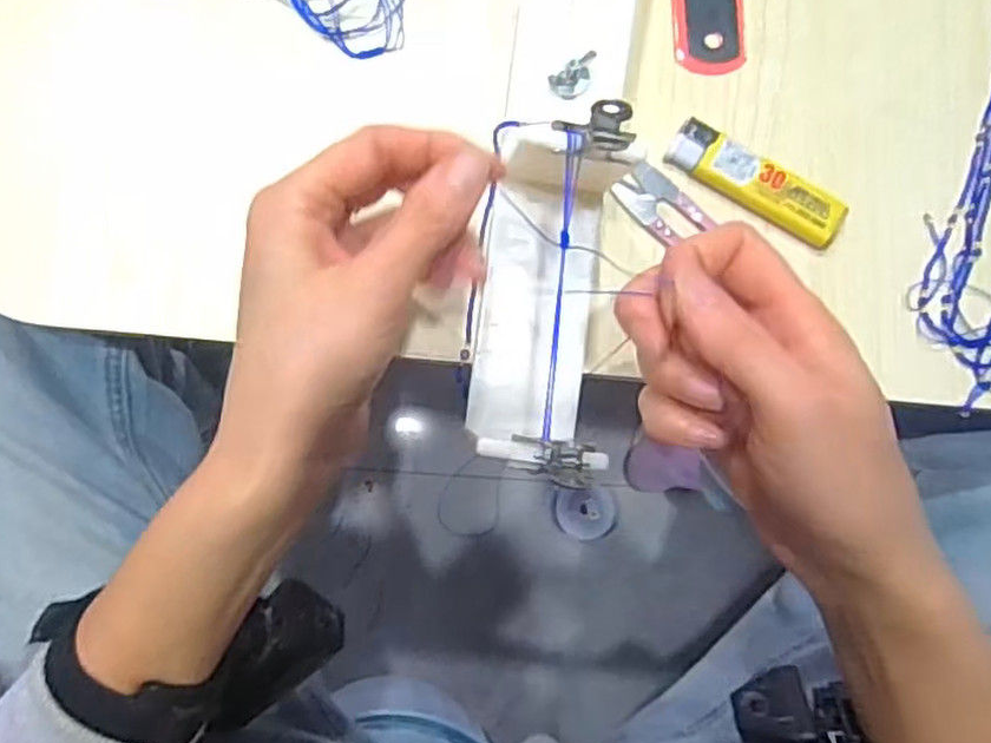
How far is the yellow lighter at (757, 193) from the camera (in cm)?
35.0
